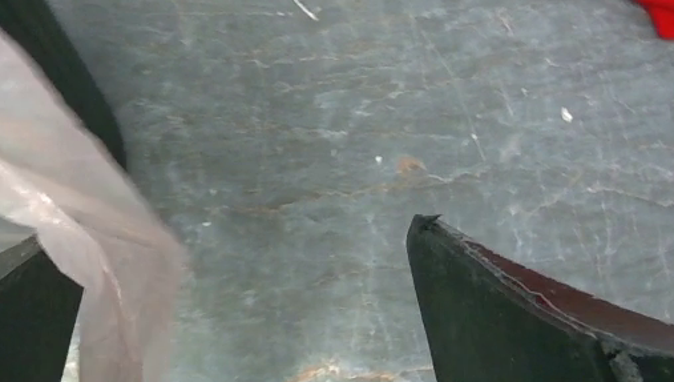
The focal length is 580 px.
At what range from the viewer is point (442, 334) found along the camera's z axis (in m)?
0.131

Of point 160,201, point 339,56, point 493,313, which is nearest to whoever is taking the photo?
point 493,313

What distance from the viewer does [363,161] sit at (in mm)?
429

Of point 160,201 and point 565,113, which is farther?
point 565,113

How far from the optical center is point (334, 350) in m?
0.401

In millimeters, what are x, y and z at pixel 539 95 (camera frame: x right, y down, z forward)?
(148, -72, 453)

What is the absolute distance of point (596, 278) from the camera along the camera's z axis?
16.88 inches

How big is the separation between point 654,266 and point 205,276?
0.313m

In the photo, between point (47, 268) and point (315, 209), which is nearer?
point (47, 268)

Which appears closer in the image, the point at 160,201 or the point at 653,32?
the point at 160,201

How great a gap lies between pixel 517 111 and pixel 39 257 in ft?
1.303

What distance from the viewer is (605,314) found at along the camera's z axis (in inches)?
3.58

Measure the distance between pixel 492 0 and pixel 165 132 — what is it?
275 millimetres

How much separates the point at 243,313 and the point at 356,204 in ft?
0.366

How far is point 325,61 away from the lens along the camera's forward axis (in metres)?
0.442

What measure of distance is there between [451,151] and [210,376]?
234 mm

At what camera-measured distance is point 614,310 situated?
0.093m

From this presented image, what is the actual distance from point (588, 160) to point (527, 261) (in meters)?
0.089

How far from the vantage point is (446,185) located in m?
0.431

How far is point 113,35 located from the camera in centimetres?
43.0

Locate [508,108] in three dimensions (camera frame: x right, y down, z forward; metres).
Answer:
(0.125, -0.062, 0.448)

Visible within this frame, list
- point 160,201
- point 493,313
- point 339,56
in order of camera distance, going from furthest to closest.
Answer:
point 339,56, point 160,201, point 493,313

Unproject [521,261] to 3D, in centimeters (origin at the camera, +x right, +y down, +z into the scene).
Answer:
(12.6, 4.9, 42.6)
